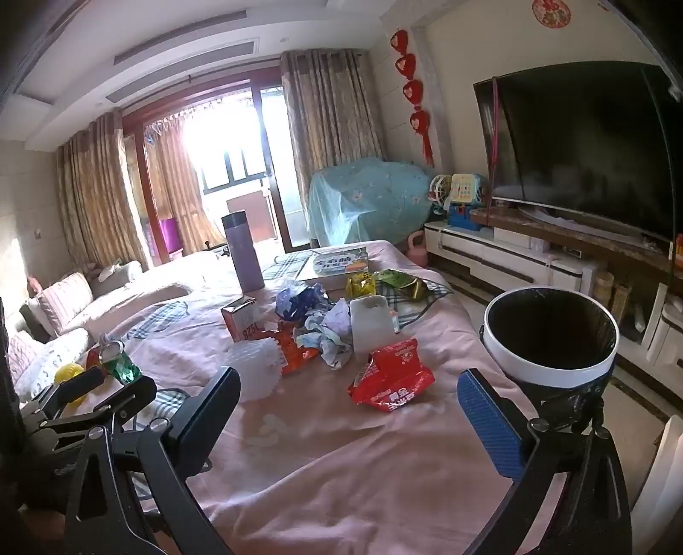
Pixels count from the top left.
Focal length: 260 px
[request] Assuming the axes x right, y down, z forward, what is the location of the red wrapper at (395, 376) in m relative to the camera?
[reply] 0.046, 0.079, 0.238
